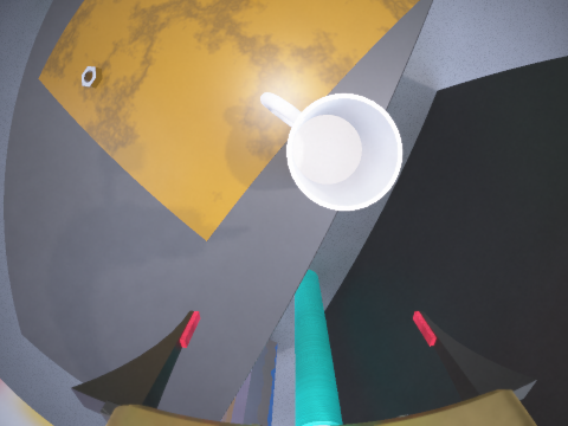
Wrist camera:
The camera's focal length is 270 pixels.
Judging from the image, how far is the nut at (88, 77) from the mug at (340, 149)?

13.0 inches.

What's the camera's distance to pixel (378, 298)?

26.3 inches.

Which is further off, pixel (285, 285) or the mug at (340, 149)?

Pixel (285, 285).

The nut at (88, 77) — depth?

9.6 inches.

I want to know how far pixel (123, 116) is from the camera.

10.4 inches.

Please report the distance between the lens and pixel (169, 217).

11.6 inches.

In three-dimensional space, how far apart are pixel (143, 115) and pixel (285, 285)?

10.3 inches.

